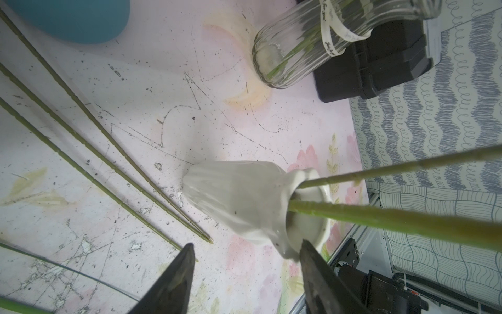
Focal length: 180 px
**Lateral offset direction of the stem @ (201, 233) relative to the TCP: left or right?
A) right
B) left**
B) left

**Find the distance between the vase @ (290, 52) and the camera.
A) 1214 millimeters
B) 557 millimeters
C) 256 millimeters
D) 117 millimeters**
C) 256 millimeters

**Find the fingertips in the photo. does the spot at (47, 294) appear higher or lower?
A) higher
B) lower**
B) lower

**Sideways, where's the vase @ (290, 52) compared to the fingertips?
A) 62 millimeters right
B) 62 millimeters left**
A) 62 millimeters right

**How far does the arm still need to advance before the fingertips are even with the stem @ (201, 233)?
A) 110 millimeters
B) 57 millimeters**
A) 110 millimeters

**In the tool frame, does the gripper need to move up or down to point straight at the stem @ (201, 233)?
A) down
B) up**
A) down

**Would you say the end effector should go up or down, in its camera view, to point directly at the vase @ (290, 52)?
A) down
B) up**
B) up

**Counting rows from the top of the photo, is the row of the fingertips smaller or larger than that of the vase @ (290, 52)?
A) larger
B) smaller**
A) larger

